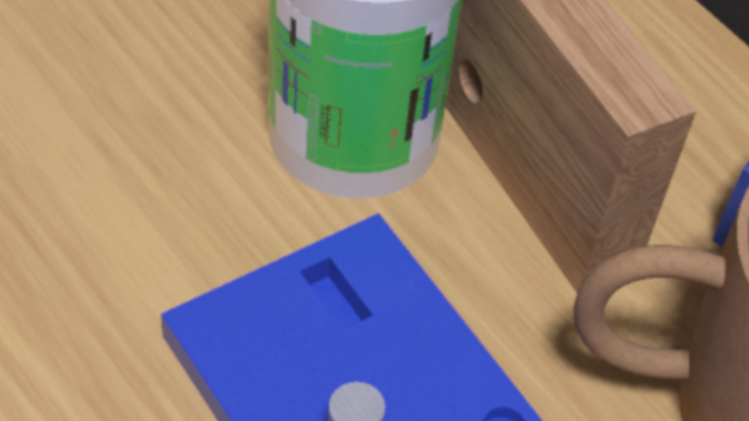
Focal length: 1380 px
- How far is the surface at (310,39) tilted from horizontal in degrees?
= 90
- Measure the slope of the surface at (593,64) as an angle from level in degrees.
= 0
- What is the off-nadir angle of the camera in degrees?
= 38
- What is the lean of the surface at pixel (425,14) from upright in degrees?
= 0
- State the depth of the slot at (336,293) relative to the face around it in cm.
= 1.2
